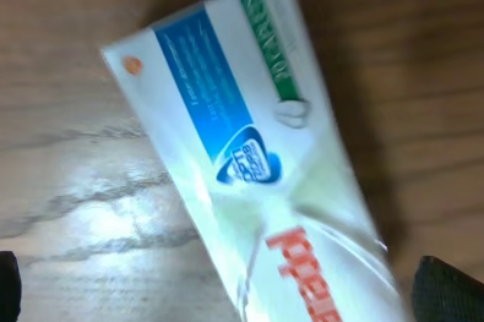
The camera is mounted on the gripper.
relative position of the packet @ 216,69 wrt fingertips in gripper coords right by 0.0 centimetres / up by 4.6 centimetres / forward by 2.7 centimetres
